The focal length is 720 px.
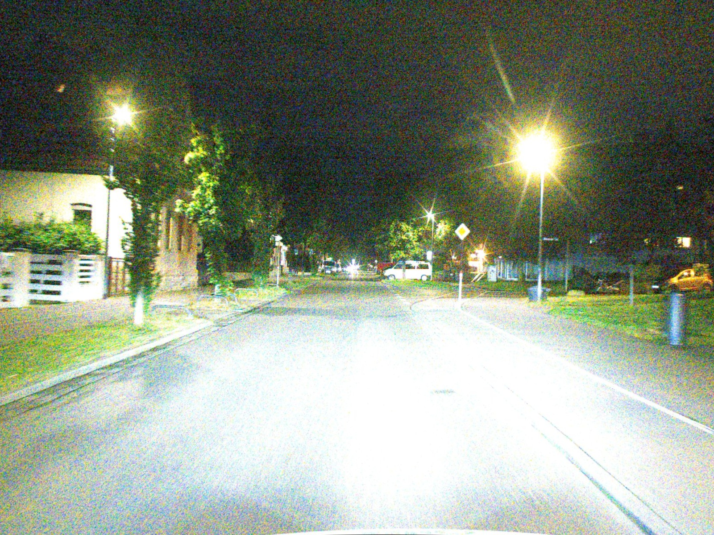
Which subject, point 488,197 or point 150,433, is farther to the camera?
point 488,197

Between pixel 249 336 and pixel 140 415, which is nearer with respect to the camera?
pixel 140 415

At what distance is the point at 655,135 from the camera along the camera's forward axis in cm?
4843

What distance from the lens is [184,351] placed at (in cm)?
1285

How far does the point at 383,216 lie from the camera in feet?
229

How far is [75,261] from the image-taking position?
73.0ft

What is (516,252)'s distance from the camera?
5925cm

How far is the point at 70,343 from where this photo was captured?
12.8 m

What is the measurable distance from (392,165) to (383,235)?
6866 mm

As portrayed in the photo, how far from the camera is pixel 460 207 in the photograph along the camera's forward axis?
204ft

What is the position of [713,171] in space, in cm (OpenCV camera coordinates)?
(2396, -615, 4761)

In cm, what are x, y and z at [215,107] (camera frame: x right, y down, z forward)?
(-471, -511, 2420)

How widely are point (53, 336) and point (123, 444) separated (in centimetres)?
789

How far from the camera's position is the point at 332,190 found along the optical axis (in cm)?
4792

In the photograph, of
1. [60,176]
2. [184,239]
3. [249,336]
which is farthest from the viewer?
[184,239]

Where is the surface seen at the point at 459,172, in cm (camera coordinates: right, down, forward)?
(973, -861, 6792)

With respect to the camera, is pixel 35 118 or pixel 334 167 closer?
pixel 35 118

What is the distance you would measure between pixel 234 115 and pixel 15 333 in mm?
12403

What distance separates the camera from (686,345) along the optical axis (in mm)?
14427

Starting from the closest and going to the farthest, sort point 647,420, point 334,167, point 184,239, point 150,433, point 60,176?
point 150,433 → point 647,420 → point 60,176 → point 184,239 → point 334,167

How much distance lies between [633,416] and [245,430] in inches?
154

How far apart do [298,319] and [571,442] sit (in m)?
14.8

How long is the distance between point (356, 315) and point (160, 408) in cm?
1500
